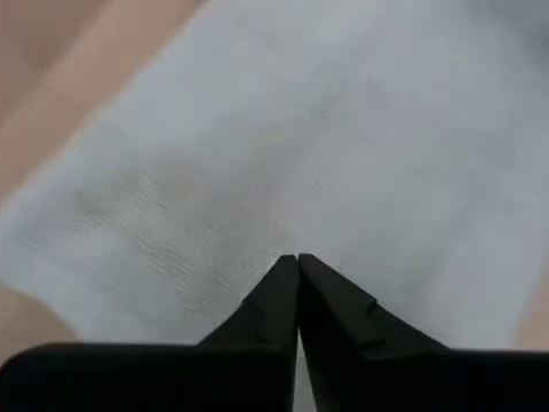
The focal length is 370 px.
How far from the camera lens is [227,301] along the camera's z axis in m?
0.150

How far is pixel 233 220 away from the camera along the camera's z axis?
0.156m

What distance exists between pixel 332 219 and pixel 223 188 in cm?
4.9

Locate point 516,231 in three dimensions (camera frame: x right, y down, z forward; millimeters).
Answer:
(113, 12, 178)

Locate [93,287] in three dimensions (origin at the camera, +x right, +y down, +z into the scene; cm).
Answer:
(-7.2, 3.2, 14.1)

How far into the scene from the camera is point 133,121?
0.155 m

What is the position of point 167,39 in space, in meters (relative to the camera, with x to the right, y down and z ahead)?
(-0.049, -0.075, 0.165)

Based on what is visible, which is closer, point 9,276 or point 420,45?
point 9,276

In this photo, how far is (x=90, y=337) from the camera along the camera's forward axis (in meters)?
0.138

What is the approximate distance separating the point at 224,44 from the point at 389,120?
8.4 centimetres

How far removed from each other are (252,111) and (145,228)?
2.71 inches

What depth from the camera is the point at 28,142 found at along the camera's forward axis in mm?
146

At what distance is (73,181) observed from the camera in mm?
147

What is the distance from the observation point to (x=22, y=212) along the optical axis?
14.1 centimetres

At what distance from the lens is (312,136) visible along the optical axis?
0.168m

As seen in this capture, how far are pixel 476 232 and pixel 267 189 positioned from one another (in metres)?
0.099

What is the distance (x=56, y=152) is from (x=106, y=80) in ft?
0.125

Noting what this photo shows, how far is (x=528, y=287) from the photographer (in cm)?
17.5

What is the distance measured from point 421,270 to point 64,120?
16.7cm
